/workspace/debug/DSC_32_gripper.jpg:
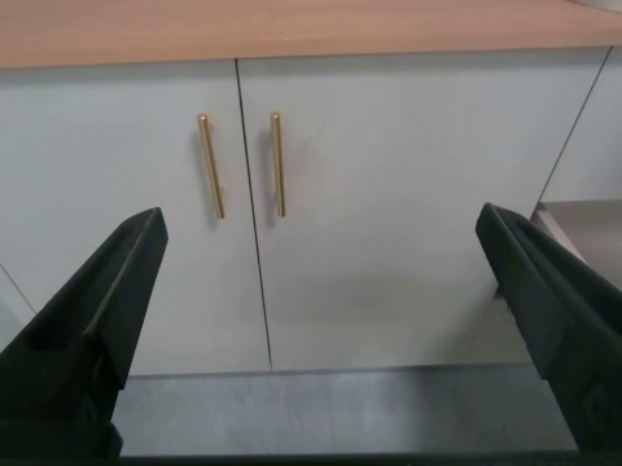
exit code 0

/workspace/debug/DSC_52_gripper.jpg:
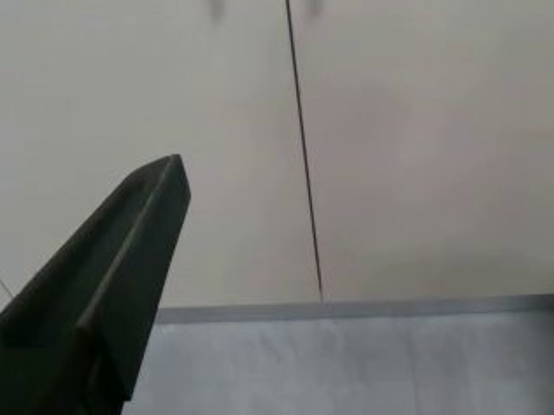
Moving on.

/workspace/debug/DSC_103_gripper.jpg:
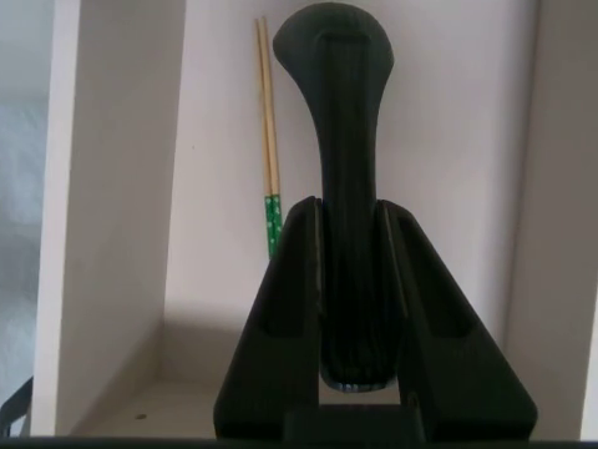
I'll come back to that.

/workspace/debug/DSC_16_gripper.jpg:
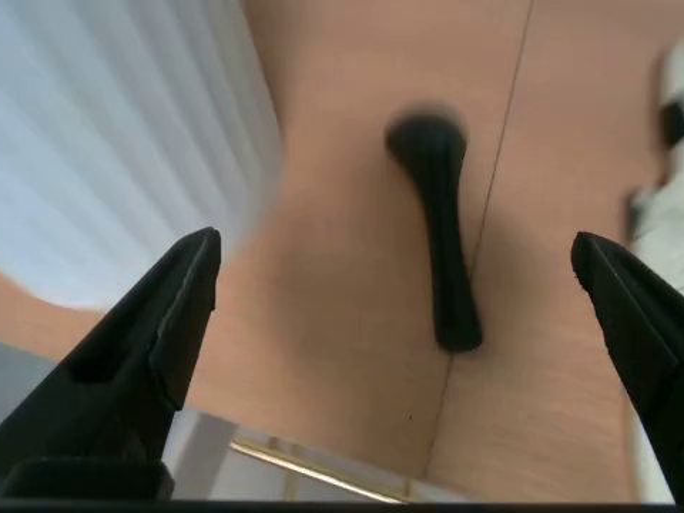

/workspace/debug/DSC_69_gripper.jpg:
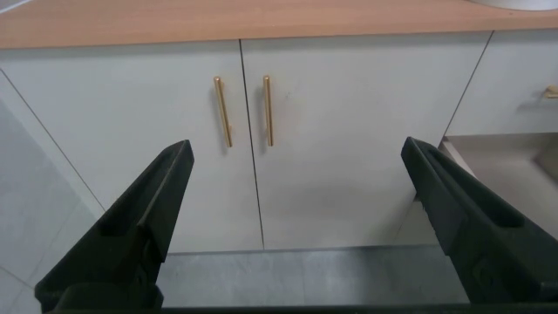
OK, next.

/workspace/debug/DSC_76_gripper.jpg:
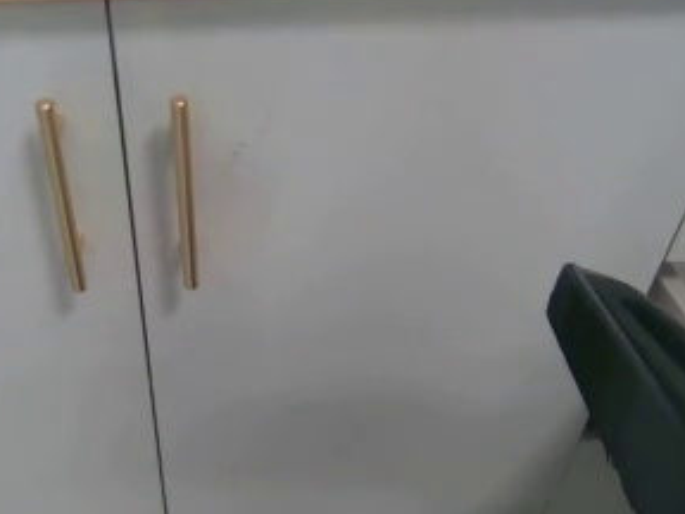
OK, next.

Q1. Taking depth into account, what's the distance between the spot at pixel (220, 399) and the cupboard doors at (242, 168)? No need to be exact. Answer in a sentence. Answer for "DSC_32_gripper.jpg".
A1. The distance is about 591 millimetres.

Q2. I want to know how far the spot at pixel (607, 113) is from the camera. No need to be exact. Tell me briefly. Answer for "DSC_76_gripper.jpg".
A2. Maybe 485 millimetres.

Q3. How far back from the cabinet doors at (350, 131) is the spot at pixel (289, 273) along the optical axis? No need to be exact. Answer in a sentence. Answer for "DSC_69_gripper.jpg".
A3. My estimate is 352 millimetres.

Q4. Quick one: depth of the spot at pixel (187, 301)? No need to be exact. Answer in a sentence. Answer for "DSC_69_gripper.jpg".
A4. It's 818 millimetres away.

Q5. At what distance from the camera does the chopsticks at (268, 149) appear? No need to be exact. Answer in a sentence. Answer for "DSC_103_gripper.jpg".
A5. The chopsticks at (268, 149) sit about 371 millimetres away.

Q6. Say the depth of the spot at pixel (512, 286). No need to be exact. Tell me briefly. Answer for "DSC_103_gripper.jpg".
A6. Approximately 343 millimetres.

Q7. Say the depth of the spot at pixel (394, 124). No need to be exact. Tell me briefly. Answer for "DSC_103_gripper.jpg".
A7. Looks like 347 millimetres.

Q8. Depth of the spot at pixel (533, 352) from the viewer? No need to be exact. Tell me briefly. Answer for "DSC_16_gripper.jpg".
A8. About 219 millimetres from the camera.

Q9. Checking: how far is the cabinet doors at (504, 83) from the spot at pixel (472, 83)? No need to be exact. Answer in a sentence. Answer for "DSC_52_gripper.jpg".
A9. My estimate is 27 millimetres.

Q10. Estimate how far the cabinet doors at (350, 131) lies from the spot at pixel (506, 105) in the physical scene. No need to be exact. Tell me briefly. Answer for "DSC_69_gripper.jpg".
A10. Best guess: 273 millimetres.

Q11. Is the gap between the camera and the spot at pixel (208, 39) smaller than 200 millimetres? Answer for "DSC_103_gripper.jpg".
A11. No.

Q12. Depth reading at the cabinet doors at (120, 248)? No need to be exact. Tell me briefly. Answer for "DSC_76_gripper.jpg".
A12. About 486 millimetres.

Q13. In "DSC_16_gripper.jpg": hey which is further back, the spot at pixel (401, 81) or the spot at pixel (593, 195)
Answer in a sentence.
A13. The spot at pixel (401, 81) is further.

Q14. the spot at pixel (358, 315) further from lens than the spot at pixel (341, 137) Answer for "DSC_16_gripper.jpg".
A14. No.

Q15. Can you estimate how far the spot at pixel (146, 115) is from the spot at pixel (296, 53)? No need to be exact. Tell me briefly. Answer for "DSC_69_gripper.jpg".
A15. Around 271 millimetres.

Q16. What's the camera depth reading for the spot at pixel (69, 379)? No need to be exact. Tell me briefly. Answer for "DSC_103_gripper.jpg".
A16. About 283 millimetres.

